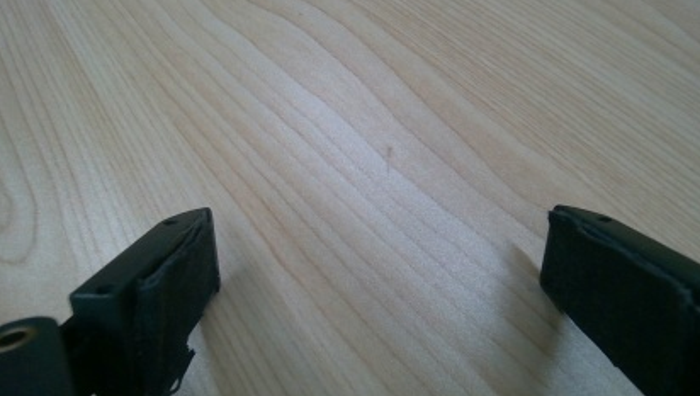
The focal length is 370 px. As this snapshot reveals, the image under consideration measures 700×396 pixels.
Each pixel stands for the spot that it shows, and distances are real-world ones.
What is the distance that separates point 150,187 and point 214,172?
20 mm

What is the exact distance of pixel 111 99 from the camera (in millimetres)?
128

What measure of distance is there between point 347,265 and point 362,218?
1.5 centimetres

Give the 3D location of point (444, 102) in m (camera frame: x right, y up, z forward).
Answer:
(0.033, 0.033, 0.130)

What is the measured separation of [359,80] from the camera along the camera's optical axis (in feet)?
0.439

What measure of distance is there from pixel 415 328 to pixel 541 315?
0.033m

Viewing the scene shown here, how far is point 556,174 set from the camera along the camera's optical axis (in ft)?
0.383

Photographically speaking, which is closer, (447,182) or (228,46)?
(447,182)

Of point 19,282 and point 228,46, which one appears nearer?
point 19,282

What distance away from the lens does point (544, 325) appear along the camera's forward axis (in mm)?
95

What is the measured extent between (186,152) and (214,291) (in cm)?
4.8

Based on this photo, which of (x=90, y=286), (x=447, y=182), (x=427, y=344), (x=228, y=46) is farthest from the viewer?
(x=228, y=46)

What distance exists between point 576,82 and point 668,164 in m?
0.040

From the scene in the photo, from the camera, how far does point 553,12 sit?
153mm

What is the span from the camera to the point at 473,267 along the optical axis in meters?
0.102

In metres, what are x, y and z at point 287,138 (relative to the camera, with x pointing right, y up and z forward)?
(-0.020, 0.020, 0.121)

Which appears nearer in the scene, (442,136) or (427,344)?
(427,344)

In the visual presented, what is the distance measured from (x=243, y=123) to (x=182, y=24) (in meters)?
0.059

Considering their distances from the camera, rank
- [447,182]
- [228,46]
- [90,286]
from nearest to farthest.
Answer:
[90,286], [447,182], [228,46]

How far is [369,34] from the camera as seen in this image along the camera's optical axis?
0.476 ft

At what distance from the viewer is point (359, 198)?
0.112m

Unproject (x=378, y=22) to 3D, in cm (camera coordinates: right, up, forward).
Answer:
(1.1, 7.1, 14.8)

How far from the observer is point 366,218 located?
109mm
